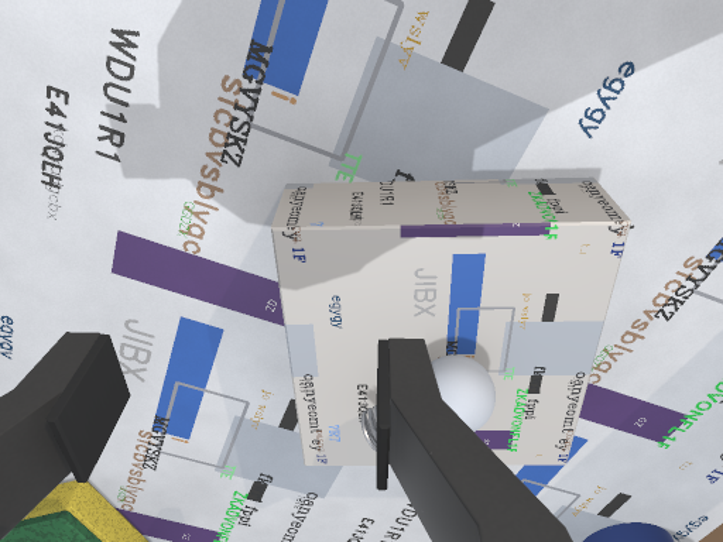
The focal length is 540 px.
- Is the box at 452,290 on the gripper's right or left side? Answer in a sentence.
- To reach the box at 452,290, the hand has to go right.
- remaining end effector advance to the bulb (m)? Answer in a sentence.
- The bulb lies ahead of the gripper tips, along the gripper axis, by 0.040 metres.
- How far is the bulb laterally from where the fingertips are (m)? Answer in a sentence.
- The side-to-side move that centers the gripper on the bulb is 0.054 metres right.
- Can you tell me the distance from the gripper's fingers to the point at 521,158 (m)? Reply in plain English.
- Straight-line range from the fingertips to the point at 521,158: 0.127 metres.
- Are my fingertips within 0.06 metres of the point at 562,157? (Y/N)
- N
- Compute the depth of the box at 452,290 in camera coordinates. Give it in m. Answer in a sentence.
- The camera sees the box at 452,290 at a depth of 0.180 metres.
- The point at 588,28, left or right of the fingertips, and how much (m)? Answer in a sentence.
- Centering the tool tip on the point at 588,28 calls for a sideways translation of 0.093 metres right.
